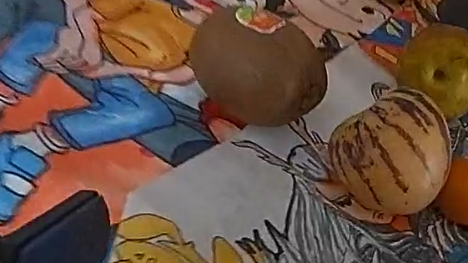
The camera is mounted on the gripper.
Input: Would moving the gripper rightward in the image take it from the green pear toward the brown kiwi?
A. no
B. yes
Output: A. no
Input: To avoid crossing, the arm entering from the image's right edge should take which object, the striped melon or the brown kiwi?
A. the brown kiwi
B. the striped melon
Output: B. the striped melon
Input: With pixel rows counted downward from the top edge, which has the larger row number, the striped melon or the green pear?
A. the green pear
B. the striped melon
Output: B. the striped melon
Input: With the least rotation, the arm should get the striped melon off the edge of the image. Should the camera yaw left or right?
A. right
B. left
Output: B. left
